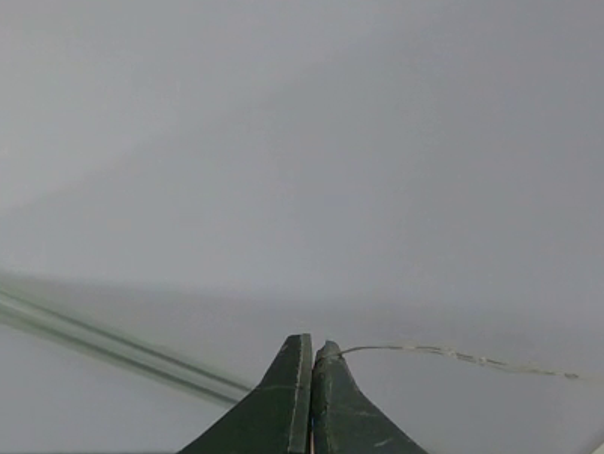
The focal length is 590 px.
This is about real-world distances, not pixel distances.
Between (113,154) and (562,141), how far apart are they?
46.6 cm

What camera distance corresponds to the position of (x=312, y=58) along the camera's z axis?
584 mm

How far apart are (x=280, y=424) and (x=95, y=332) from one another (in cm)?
68.1

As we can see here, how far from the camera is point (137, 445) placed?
2.088ft

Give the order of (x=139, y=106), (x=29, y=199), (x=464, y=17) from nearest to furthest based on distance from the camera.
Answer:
(x=464, y=17), (x=139, y=106), (x=29, y=199)

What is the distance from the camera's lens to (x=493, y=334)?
70.9cm

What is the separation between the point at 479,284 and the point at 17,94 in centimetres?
54.0

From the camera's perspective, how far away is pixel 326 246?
0.67m

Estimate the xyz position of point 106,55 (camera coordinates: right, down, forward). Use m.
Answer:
(-0.191, -0.167, 0.591)

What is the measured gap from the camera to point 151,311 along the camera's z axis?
0.71 meters

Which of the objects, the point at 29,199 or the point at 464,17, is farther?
the point at 29,199

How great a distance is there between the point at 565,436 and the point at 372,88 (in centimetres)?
54.3

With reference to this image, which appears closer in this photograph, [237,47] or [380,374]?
[237,47]

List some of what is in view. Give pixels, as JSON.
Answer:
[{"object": "thin wire", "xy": [494, 362]}]

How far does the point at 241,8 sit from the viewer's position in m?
0.57

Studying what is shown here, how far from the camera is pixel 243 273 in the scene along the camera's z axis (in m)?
0.69

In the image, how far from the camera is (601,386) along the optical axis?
0.74 m

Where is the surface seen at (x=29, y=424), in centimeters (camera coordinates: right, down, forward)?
(-28.5, 20.6, 59.9)
